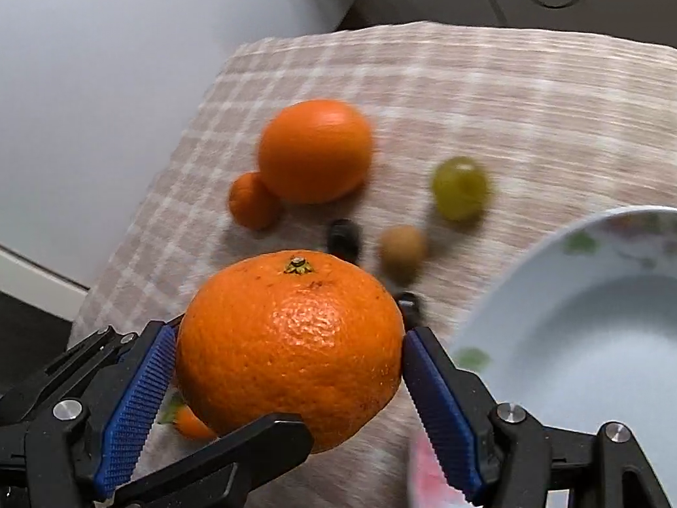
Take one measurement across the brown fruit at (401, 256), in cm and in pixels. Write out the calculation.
Physical size ≈ 2.6 cm
Endpoints: (378, 256), (428, 256)
Apparent size = 428 − 378 = 50 px
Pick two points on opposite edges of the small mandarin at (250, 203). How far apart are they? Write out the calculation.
Physical size ≈ 4.2 cm
Endpoints: (233, 182), (271, 228)
Apparent size = √((271 − 233)² + (228 − 182)²) = 60 px
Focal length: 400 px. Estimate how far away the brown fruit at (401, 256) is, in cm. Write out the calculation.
Depth = focal length × physical size ÷ apparent size = 400 × 2.6 ÷ 50 = 20.8 cm
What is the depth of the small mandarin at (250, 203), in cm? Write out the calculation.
Depth = focal length × physical size ÷ apparent size = 400 × 4.2 ÷ 60 = 28.0 cm
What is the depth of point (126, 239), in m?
0.398
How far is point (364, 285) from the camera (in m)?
0.120
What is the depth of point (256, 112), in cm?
36.4
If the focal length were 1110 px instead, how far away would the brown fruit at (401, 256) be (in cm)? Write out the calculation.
Depth = focal length × physical size ÷ apparent size = 1110 × 2.6 ÷ 50 = 57.7 cm
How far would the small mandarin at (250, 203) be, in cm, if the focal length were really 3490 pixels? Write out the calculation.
Depth = focal length × physical size ÷ apparent size = 3490 × 4.2 ÷ 60 = 244.3 cm
